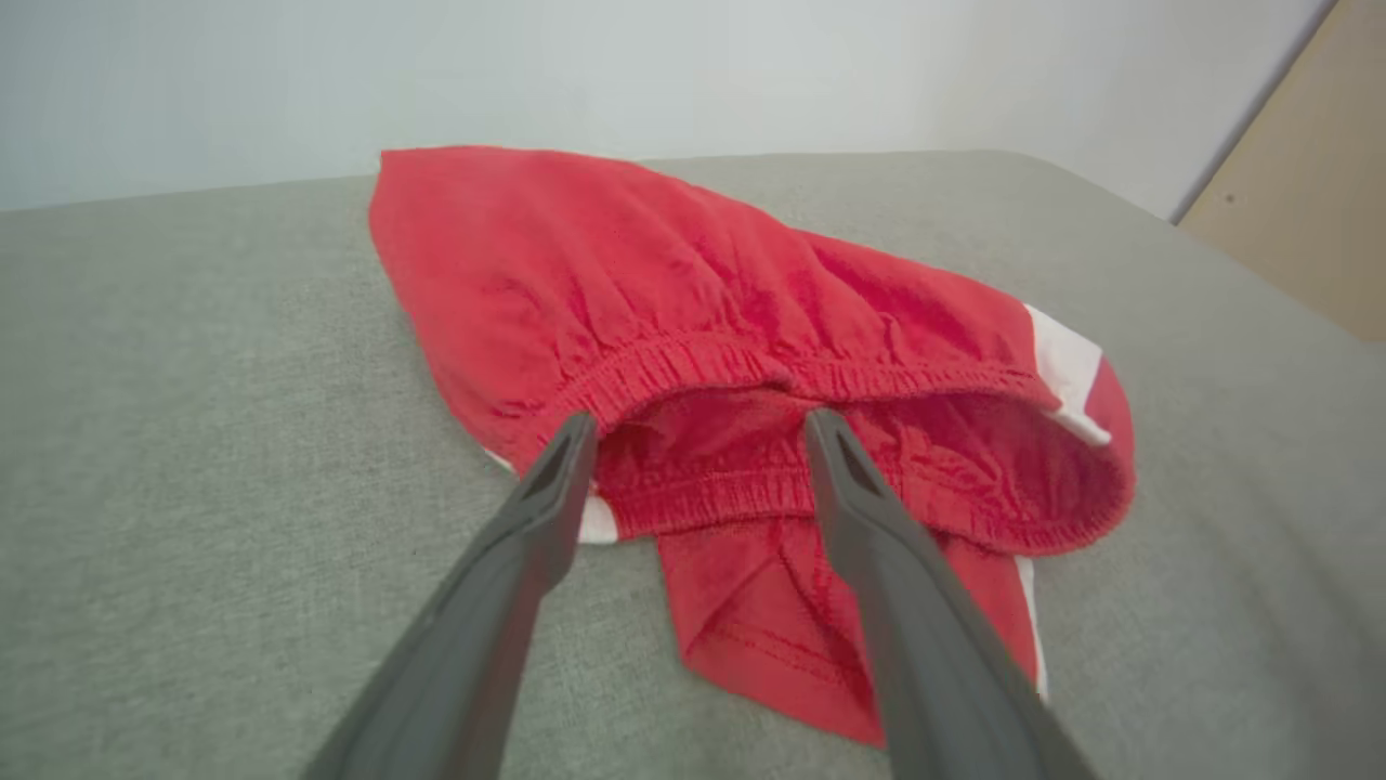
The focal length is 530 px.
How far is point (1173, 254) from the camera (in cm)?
43.4
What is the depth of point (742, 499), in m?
0.167
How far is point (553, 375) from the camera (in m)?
0.146
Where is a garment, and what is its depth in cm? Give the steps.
Location: (694, 294)
Edges: (667, 590), (791, 227)
Size in the image = sqrt((791 - 667)^2 + (590 - 227)^2) = 384 px
True size: about 12.4 cm
Distance = focal length * true size / size in the image = 530 * 12.4 / 384 = 17.1 cm
